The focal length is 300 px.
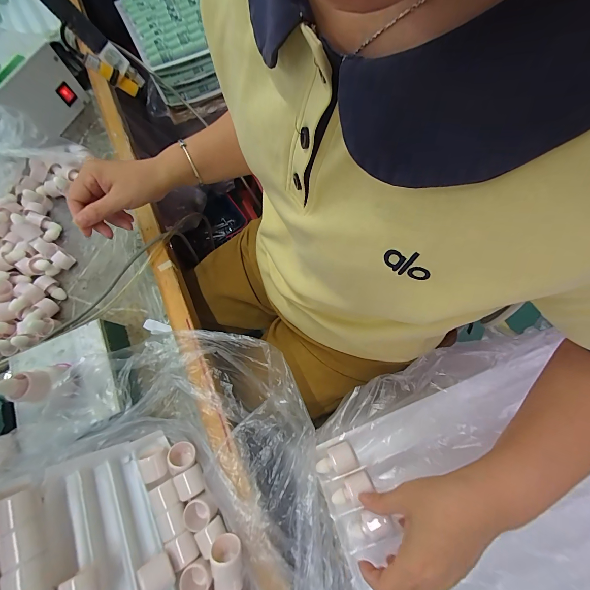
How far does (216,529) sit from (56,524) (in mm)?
151

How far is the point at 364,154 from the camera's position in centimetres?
15.4

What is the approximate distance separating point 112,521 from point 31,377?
0.172 meters

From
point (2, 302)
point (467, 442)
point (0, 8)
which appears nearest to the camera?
point (467, 442)

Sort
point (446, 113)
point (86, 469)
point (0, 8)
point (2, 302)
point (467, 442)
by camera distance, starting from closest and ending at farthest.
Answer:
point (446, 113)
point (86, 469)
point (467, 442)
point (2, 302)
point (0, 8)

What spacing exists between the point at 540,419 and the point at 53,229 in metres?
0.664

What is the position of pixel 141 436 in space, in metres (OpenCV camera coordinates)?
(-0.183, 0.169, 0.356)

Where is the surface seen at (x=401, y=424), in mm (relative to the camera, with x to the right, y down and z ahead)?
(135, 164, 379)

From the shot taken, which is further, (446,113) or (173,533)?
(173,533)

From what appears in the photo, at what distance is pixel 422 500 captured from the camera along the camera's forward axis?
263mm

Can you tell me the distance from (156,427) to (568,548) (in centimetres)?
47.8

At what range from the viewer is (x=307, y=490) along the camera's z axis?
1.063 feet

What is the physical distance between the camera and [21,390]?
1.003ft

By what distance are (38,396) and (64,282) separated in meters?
0.202

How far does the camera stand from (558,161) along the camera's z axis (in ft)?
0.364

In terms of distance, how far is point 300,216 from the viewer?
0.252 metres

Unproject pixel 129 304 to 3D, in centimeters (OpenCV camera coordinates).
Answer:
(-24.3, 1.4, 43.7)

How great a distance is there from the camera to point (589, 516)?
0.334m

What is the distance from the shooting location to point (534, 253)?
132 millimetres

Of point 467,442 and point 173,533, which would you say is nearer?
point 173,533

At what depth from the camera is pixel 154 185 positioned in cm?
36.6

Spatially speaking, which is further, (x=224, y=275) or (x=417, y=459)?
(x=224, y=275)

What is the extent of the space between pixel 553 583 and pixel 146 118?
1.167m
